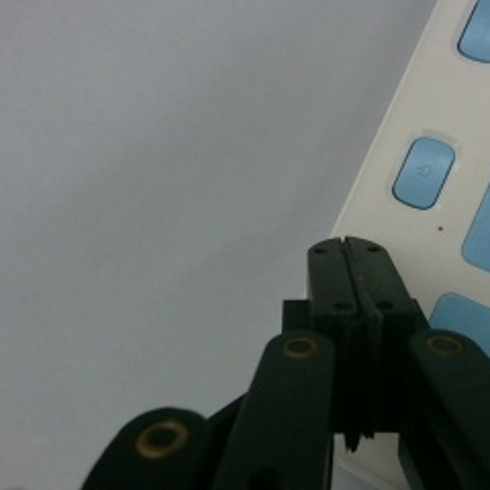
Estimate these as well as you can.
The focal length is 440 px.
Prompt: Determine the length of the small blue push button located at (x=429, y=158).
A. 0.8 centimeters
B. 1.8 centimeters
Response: B

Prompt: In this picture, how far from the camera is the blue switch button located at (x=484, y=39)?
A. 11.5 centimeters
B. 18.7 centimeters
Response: A

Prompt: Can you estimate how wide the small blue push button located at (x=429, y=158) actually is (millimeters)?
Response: 11 millimeters

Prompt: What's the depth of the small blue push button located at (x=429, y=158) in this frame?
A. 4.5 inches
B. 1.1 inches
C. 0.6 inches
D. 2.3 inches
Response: A

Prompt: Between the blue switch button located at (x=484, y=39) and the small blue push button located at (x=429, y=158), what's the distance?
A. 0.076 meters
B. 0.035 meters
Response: B

